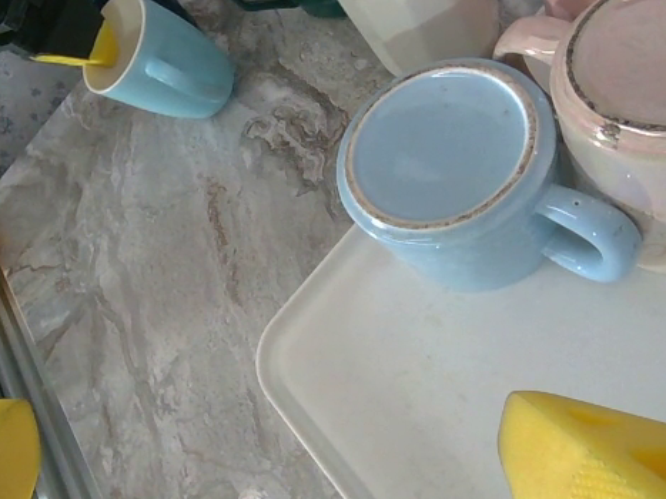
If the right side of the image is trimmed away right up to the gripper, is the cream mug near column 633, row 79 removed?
yes
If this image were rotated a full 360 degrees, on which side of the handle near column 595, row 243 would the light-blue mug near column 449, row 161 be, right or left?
left
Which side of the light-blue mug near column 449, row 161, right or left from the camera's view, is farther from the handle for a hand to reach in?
left
